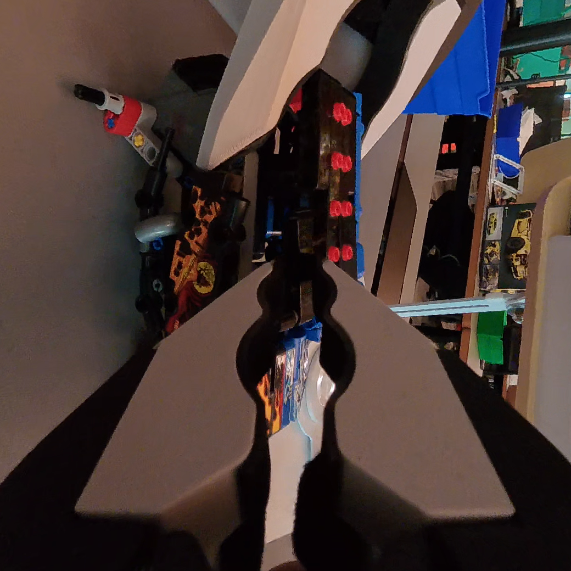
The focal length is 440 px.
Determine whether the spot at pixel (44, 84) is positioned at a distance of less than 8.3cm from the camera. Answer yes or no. no
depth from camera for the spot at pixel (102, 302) 17.8cm
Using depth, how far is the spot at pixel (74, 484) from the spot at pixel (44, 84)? 14.1cm
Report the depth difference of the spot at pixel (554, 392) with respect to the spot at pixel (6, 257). 8.5cm
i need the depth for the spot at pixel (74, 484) 6.6cm
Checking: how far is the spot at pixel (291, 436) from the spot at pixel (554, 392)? 17.2cm
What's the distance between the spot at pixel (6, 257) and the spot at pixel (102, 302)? 4.0cm
